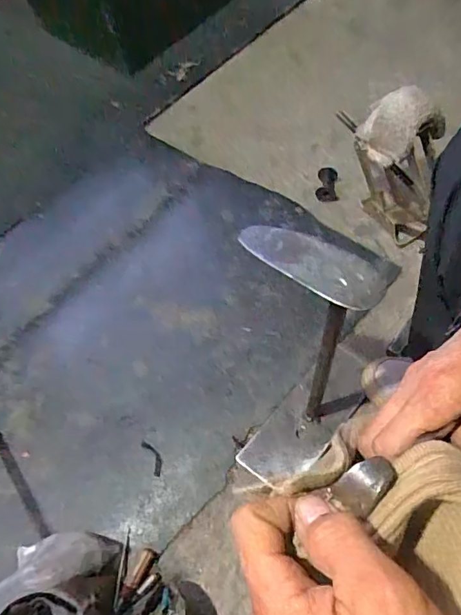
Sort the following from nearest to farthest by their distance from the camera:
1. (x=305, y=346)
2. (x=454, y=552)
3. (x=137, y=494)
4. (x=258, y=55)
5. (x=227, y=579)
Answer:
(x=454, y=552) → (x=227, y=579) → (x=137, y=494) → (x=305, y=346) → (x=258, y=55)

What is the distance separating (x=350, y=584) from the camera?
0.567ft

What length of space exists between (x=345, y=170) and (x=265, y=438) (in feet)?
1.795

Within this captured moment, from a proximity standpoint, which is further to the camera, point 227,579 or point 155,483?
point 155,483

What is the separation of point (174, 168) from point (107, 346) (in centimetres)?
38.7

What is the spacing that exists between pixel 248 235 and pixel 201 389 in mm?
334

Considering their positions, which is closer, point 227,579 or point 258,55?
point 227,579

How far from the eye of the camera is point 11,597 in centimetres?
60.2

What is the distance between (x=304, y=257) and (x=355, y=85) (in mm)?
854

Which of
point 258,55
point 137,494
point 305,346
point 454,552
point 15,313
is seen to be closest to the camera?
point 454,552

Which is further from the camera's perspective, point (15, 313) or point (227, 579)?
point (15, 313)

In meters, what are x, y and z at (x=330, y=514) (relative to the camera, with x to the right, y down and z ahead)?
(0.045, 0.093, 0.206)

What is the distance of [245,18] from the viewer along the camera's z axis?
1.197 m

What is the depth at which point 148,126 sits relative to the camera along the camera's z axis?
108.3cm

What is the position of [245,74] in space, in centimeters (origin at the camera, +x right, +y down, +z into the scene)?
(4.7, -49.8, 114.3)

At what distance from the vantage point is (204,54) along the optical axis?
1.223 metres

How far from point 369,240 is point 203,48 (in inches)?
25.26

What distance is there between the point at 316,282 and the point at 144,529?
0.460 metres

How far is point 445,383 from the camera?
0.247 meters

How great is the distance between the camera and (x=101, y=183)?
107.9 centimetres

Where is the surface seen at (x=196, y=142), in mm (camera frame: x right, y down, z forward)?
(-55, -321, 1049)

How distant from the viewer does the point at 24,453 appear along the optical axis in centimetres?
77.1

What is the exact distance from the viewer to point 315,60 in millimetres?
1149
